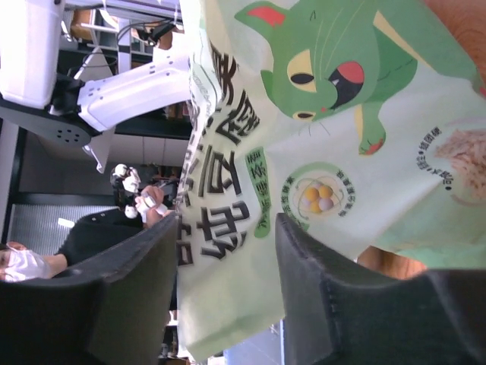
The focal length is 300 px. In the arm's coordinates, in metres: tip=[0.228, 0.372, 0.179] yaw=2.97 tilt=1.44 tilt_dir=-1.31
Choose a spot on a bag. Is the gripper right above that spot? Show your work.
Bag: pixel (342, 108)
Where the gripper would land: (319, 223)
Error right in the image ≈ 0.011 m
Error up in the image ≈ 0.068 m
Image right, in the arm's axes = (cos(yaw), sin(yaw)) = (cos(2.97), sin(2.97)) = (-0.985, 0.171)
Image up, in the arm's axes = (-sin(yaw), cos(yaw)) = (-0.171, -0.985)
Move = error right × image right + error up × image up = 0.011 × (-0.985, 0.171) + 0.068 × (-0.171, -0.985) = (-0.022, -0.065) m
Target = tip + move = (0.228, 0.372) + (-0.022, -0.065) = (0.206, 0.307) m
Distance to move = √((-0.022)² + (-0.065)²) = 0.069 m
Lined up (within 0.02 m)? 0.069 ≥ 0.02, so no
